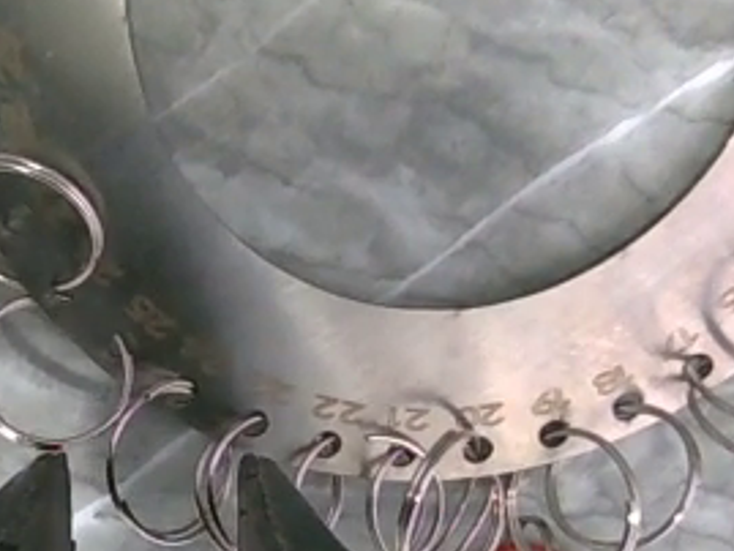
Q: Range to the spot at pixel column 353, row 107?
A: roughly 150 mm
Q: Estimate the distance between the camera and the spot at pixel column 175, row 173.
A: roughly 147 mm
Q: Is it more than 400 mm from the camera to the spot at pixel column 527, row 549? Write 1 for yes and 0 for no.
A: 0
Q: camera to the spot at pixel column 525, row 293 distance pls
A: roughly 163 mm
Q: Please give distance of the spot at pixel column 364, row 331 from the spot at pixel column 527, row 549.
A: roughly 45 mm
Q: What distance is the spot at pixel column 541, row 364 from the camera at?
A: roughly 163 mm
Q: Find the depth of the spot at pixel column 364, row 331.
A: roughly 158 mm
